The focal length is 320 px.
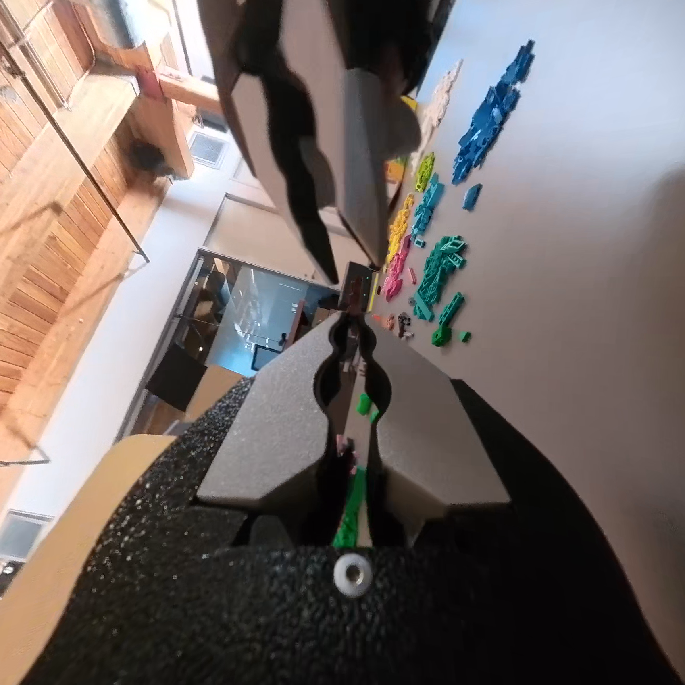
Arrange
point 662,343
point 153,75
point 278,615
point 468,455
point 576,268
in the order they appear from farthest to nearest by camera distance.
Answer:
point 153,75
point 576,268
point 662,343
point 468,455
point 278,615

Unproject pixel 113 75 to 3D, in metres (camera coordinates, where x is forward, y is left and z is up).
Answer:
(3.264, 2.214, 2.582)

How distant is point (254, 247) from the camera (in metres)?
4.550

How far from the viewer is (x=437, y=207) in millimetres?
381

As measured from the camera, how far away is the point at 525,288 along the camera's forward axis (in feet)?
0.573

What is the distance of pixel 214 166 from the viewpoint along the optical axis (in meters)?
4.743

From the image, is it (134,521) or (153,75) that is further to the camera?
(153,75)

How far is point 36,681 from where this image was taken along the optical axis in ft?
0.140

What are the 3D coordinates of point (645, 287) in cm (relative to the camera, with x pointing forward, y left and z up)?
(11.0, -10.5, 1.9)

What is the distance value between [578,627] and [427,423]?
0.043 m

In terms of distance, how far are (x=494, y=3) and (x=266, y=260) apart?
437.9cm

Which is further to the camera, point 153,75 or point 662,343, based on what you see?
point 153,75

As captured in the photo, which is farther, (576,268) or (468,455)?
(576,268)

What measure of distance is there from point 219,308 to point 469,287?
14.294ft

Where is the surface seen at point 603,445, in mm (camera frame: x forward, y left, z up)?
(108, -89, -35)

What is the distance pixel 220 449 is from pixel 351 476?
0.315 metres

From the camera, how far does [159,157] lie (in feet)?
13.602

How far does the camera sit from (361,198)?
124mm

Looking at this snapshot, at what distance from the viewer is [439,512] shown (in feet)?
0.203

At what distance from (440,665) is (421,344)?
0.274 m

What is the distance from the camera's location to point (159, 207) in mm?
4382

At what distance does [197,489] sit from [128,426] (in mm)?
4336

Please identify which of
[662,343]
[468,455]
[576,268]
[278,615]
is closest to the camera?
[278,615]
